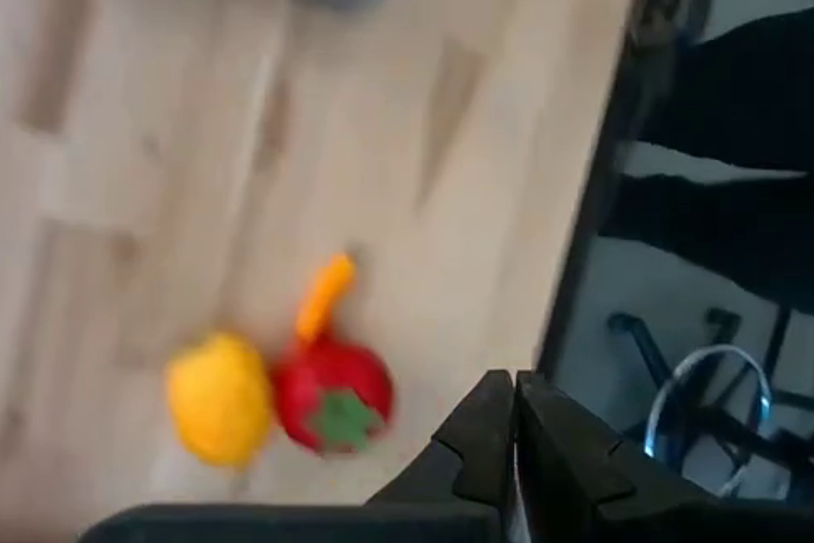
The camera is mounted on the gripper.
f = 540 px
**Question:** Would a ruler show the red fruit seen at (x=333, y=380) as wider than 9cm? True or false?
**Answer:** False

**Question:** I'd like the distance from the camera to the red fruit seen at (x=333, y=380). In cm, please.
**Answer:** 30.0cm

